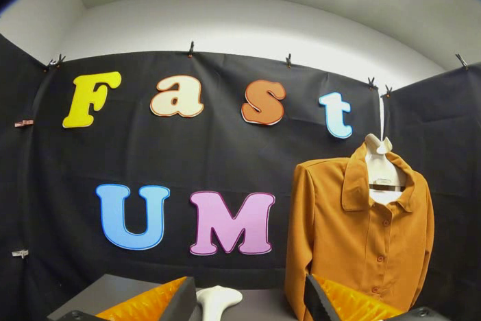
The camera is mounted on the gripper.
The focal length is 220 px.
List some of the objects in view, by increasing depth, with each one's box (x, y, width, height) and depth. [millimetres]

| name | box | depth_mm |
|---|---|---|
| white clothes hanger | [365, 134, 41, 67] | 477 |
| yellow letter F | [62, 72, 59, 56] | 757 |
| blue letter U | [96, 184, 74, 66] | 791 |
| pink letter M | [190, 191, 85, 64] | 964 |
| black curtain | [28, 51, 352, 264] | 1072 |

